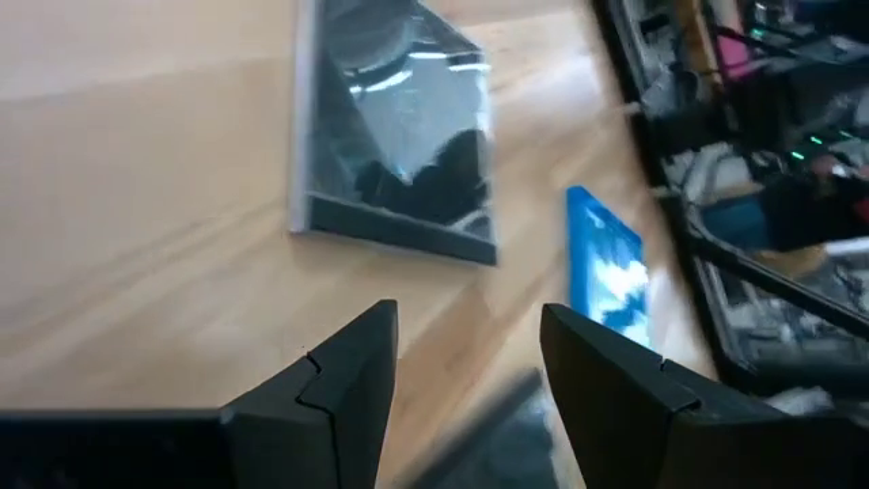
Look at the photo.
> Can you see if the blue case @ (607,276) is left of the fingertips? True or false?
False.
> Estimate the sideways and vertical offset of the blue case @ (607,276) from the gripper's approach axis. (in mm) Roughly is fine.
130 millimeters right / 91 millimeters down.
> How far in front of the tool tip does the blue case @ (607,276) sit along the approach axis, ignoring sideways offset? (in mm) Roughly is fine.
239 millimeters.
